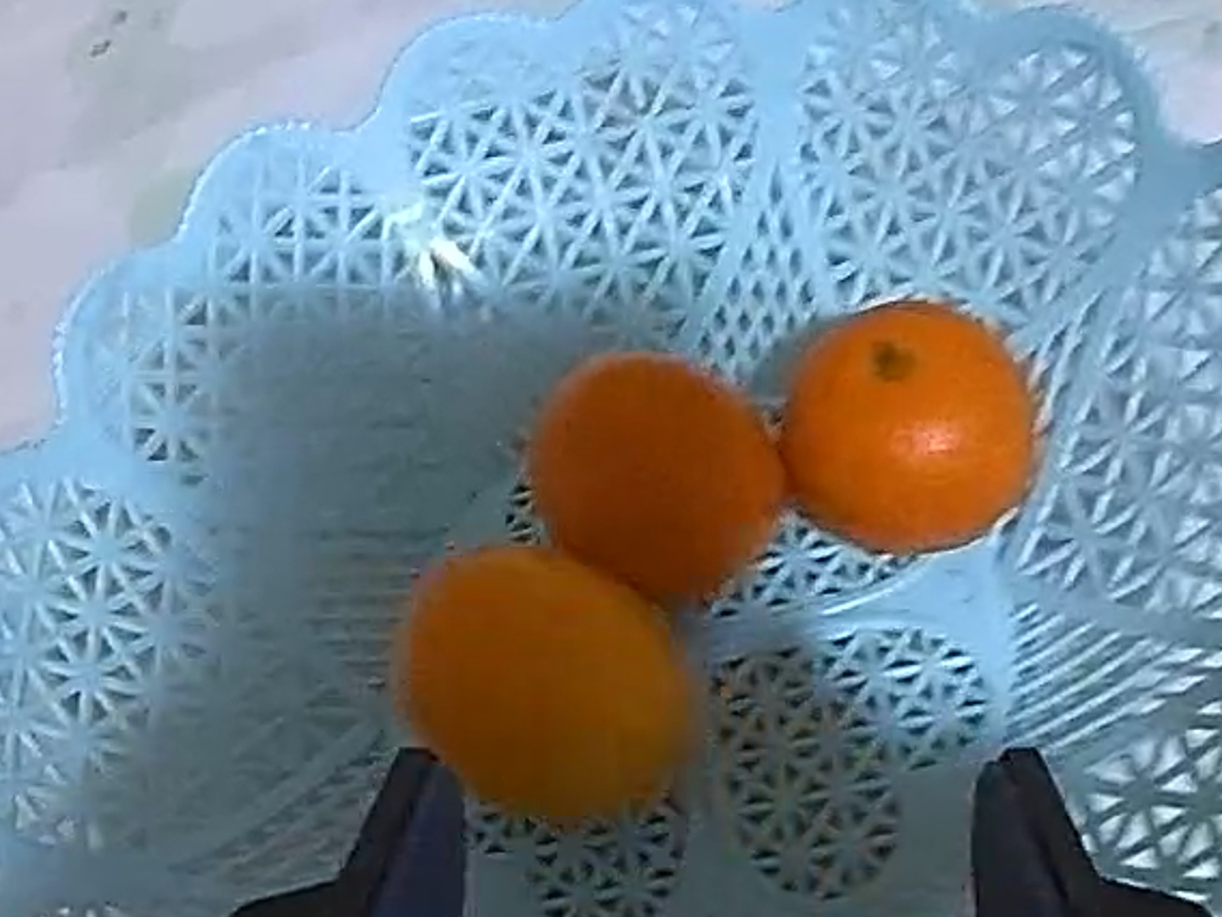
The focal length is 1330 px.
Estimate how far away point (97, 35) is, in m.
0.384
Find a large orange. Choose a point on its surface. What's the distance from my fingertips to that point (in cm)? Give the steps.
Where the fingertips would meet: pixel (717, 819), depth ≈ 12.9 cm
Large orange: pixel (906, 427), depth ≈ 18.9 cm
Forward = object depth - fingertip depth = 18.9 - 12.9 = 6.0 cm
Right of the fingertips ≈ 2.8 cm
Down from the fingertips ≈ -4.0 cm
Straight-line distance = √(forward² + right² + down²) = √(6.0² + 2.8² + (-4.0)²) = 7.7 cm
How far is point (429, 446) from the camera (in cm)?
23.7
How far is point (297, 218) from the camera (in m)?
0.231
